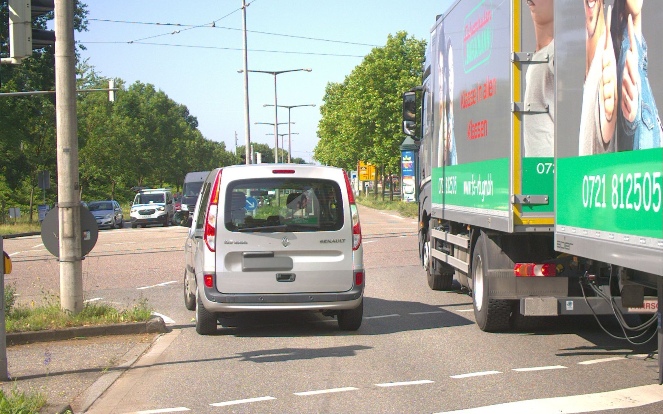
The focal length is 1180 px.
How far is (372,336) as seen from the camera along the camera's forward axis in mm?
12066

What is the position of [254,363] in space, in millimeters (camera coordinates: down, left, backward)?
(1428, 674, -10615)

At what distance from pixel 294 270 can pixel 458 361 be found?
7.14ft

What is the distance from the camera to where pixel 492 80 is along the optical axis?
33.1 feet

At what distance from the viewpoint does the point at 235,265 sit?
1160 cm

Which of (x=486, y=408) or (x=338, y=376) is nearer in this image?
(x=486, y=408)

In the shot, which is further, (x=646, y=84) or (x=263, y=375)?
(x=263, y=375)

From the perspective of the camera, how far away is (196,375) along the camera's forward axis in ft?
32.2

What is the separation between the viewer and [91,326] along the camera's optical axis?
40.3 feet

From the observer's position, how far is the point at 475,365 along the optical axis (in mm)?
10218

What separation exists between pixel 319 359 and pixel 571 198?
3362 mm

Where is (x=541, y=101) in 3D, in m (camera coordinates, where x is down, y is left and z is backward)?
(-0.86, -1.81, -10.08)

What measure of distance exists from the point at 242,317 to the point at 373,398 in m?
3.69

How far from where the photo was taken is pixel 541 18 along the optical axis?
10.1 meters

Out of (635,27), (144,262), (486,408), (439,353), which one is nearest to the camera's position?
(635,27)

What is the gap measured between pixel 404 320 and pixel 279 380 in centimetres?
441

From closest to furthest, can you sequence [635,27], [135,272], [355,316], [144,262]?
1. [635,27]
2. [355,316]
3. [135,272]
4. [144,262]

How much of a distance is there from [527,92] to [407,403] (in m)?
2.90

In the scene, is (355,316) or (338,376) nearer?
(338,376)

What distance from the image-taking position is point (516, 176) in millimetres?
10098

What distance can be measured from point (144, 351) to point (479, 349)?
10.5ft

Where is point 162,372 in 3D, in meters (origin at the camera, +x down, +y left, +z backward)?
(1.41, 1.40, -9.91)

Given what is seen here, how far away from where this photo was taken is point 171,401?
8447mm
